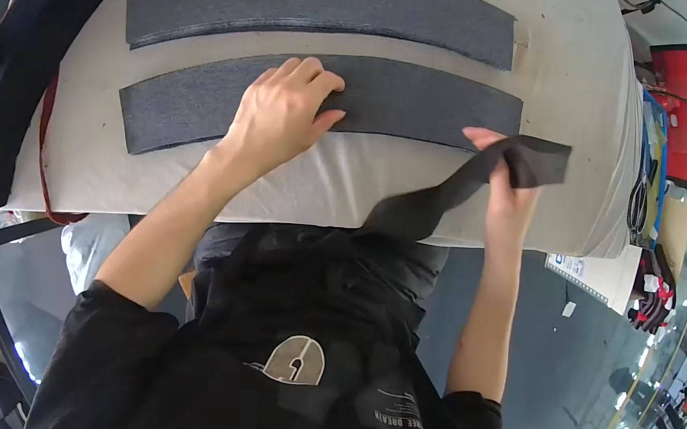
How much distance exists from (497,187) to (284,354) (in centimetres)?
26.5

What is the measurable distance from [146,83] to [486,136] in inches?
14.83

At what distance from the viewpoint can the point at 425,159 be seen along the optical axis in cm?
37.9

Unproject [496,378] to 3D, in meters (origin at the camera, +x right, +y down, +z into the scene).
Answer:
(0.190, 0.184, 0.309)

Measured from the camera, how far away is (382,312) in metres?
0.379

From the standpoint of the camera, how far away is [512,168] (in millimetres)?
279

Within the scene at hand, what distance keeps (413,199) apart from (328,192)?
0.107 meters

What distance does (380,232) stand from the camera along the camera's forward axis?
0.410m

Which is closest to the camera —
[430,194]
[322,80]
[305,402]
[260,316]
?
[305,402]

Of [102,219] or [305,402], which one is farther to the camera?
[102,219]

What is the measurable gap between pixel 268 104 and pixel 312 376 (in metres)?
0.266

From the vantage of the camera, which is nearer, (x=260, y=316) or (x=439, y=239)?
(x=260, y=316)

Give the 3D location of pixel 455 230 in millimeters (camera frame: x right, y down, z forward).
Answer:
(151, 18, 408)

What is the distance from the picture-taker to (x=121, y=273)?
24.8 cm

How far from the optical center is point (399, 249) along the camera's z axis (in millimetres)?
435

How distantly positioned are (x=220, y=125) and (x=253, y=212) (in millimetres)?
115

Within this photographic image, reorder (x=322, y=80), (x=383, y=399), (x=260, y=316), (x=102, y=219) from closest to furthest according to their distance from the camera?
(x=383, y=399), (x=322, y=80), (x=260, y=316), (x=102, y=219)

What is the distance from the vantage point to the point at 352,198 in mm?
383

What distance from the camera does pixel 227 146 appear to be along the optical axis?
10.79 inches

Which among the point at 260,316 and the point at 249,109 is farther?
the point at 260,316

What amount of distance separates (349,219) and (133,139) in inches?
11.16

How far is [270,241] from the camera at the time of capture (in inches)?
16.69

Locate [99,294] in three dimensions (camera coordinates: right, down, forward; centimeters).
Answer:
(-23.3, 7.2, 23.2)
